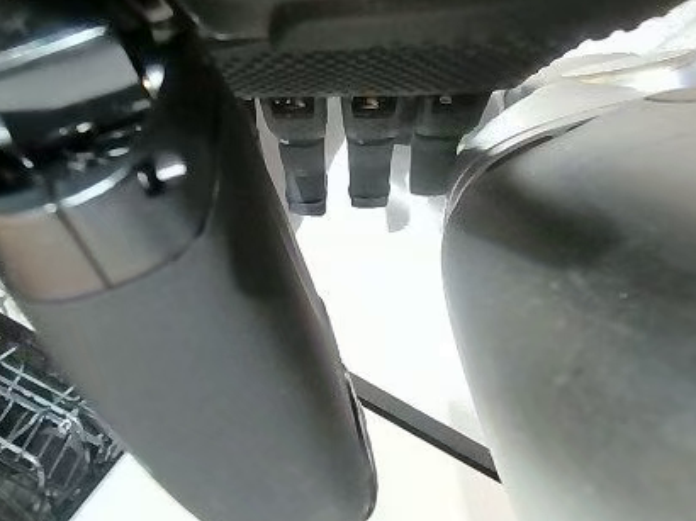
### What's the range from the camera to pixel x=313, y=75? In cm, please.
Depth: 7.0 centimetres.

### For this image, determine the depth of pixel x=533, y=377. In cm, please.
Estimated at 9.2 centimetres.

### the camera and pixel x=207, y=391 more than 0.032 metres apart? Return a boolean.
true

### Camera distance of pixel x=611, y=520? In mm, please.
Pixel x=611, y=520 sits about 69 millimetres away.

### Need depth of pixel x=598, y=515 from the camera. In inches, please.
It's roughly 2.8 inches from the lens.

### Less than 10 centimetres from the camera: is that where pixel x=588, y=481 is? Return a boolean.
true

